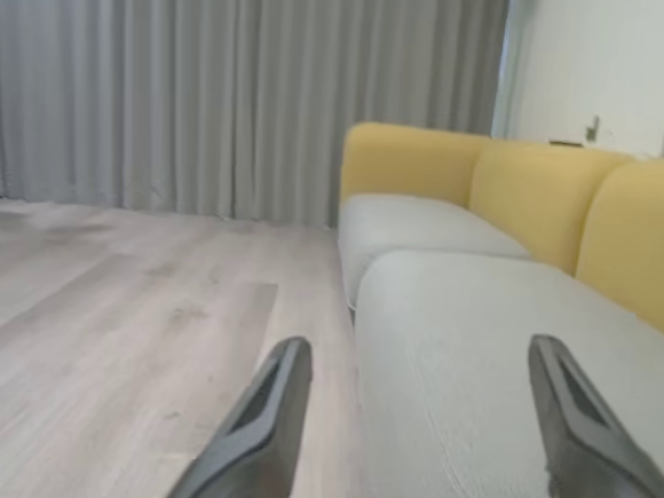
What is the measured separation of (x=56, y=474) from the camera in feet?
3.394

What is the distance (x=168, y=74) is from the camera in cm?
345.6

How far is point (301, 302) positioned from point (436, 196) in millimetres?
977

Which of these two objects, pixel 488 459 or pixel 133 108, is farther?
pixel 133 108

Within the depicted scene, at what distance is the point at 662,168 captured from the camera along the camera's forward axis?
1.256 meters

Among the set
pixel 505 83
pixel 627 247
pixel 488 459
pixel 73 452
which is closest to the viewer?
pixel 488 459

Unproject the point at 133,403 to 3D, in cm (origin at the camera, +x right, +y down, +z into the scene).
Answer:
(-44.4, 35.1, 130.3)

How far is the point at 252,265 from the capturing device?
8.323ft

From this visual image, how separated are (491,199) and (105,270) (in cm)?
155.6

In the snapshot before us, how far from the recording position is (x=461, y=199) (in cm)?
269.3

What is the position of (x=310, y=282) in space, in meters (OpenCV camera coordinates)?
(-0.083, 0.140, 2.354)

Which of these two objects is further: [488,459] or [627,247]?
[627,247]

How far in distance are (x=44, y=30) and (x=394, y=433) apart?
11.284ft

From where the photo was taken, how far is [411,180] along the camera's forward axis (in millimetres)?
2714

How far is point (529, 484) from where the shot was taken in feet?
1.657

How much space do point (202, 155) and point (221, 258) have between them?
44.62 inches

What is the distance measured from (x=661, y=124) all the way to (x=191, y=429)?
1.612 m

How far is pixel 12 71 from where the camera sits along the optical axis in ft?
11.286

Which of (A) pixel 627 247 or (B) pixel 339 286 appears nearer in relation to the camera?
(A) pixel 627 247

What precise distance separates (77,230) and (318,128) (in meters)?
1.449

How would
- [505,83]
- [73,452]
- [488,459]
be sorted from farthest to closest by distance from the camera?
1. [505,83]
2. [73,452]
3. [488,459]

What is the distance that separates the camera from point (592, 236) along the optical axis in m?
1.448

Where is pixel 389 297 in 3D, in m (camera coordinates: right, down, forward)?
(0.121, 0.100, 1.163)
